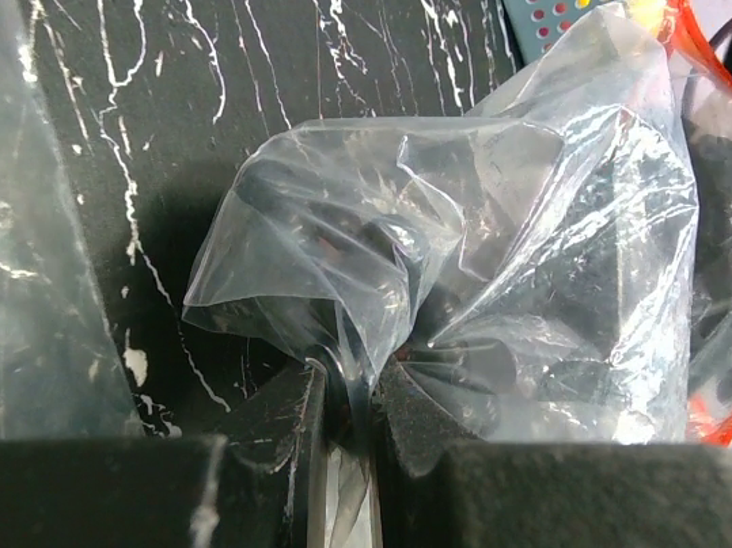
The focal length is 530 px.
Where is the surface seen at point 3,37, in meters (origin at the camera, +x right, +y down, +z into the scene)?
(-0.073, -0.048, 0.105)

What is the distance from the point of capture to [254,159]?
0.128 meters

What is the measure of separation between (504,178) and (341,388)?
0.071 metres

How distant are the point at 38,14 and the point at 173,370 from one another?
0.086m

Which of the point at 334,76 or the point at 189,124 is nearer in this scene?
the point at 189,124

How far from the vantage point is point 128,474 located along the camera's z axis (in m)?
0.032

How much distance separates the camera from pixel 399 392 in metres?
0.100

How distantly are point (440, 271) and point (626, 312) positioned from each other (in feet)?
0.177

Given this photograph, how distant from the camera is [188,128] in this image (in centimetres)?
14.4

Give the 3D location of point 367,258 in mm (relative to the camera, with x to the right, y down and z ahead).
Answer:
(0, -3, 118)

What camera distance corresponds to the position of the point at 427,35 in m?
0.282

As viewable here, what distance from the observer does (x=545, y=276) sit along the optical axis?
14.1 cm

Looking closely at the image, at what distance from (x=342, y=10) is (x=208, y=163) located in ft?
0.346

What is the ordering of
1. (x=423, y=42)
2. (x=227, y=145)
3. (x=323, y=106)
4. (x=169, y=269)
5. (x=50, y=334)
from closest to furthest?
(x=50, y=334)
(x=169, y=269)
(x=227, y=145)
(x=323, y=106)
(x=423, y=42)

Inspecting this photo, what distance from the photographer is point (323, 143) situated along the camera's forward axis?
132mm

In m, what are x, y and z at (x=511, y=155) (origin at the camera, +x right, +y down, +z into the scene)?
(0.038, -0.031, 0.142)

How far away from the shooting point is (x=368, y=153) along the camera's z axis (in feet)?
0.436

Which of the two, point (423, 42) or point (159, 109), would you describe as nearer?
point (159, 109)

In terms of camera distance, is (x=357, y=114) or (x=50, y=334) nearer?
(x=50, y=334)

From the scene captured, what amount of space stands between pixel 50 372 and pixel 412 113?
20.2 cm

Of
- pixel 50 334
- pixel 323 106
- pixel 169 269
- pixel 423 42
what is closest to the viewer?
pixel 50 334

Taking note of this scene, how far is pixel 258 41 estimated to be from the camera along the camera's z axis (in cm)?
17.1
